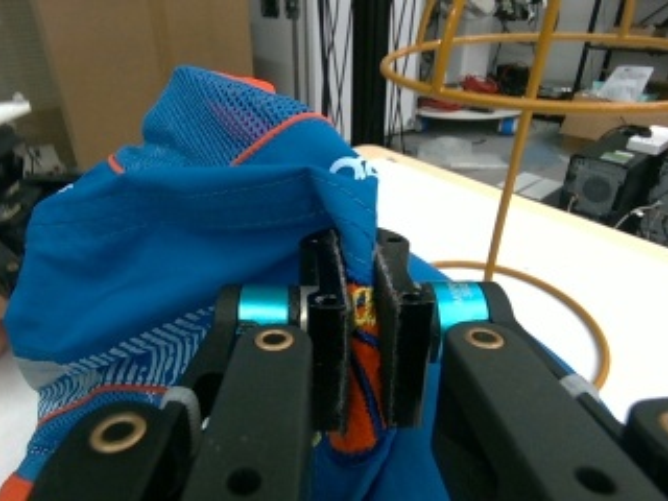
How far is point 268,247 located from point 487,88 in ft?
9.60

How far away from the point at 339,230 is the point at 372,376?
0.04 m

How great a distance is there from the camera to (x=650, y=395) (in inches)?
11.11

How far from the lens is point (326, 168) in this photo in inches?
5.12

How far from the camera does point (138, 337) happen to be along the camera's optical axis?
147 millimetres

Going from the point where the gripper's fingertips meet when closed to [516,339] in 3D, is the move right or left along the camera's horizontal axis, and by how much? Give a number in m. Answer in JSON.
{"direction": "right", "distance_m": 0.027}

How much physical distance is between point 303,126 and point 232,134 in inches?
0.95

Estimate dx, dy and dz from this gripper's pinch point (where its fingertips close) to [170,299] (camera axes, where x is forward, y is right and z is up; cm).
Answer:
(2.4, -5.2, -0.9)

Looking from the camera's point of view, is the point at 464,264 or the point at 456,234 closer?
the point at 464,264

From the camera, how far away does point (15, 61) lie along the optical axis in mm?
1979

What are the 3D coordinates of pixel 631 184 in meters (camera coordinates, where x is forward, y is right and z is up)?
(1.439, 0.902, 0.201)

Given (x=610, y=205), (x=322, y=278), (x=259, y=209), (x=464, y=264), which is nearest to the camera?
(x=322, y=278)

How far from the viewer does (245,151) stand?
0.14m

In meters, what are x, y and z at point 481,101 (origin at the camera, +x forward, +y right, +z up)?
(0.179, 0.056, 0.058)

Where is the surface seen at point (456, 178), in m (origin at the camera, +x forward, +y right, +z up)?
(0.598, 0.156, 0.093)

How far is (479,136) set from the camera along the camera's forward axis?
2732 mm

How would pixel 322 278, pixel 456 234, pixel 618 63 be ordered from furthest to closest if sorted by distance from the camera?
pixel 618 63, pixel 456 234, pixel 322 278

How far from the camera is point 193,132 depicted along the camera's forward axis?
0.15 m

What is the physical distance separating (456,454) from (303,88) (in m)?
2.09

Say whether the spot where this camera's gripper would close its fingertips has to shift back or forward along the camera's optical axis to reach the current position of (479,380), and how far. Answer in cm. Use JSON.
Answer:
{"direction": "back", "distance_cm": 5.1}

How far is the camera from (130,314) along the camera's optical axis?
0.14 m

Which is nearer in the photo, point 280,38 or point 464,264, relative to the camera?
point 464,264

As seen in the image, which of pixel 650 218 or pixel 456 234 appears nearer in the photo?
pixel 456 234

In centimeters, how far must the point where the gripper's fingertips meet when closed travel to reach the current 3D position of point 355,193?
2.1

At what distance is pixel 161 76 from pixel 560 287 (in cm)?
163.8

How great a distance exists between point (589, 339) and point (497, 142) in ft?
8.25

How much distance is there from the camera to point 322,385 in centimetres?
8.7
